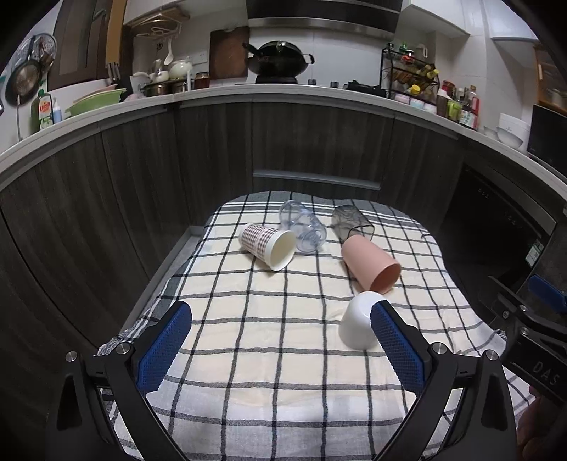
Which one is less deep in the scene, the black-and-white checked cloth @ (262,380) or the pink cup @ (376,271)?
black-and-white checked cloth
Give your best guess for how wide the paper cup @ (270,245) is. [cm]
5.8
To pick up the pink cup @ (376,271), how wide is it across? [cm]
6.6
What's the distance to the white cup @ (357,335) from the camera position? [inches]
10.0
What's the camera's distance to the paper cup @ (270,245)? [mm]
357
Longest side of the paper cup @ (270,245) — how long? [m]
0.106
